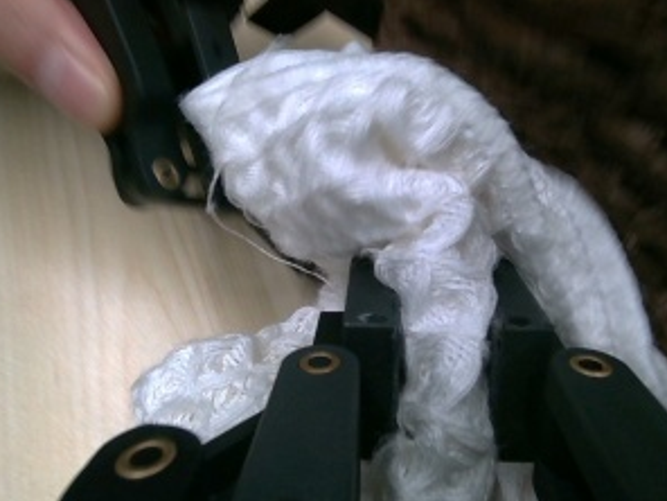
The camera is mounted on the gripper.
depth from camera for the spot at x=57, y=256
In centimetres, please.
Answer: 16.3 centimetres.
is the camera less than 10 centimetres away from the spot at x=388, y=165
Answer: Yes.
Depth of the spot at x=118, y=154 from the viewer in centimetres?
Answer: 11.4 centimetres.
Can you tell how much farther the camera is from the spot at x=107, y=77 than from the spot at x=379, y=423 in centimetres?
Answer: 2.8 centimetres.
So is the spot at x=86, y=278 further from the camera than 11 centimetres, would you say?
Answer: Yes.
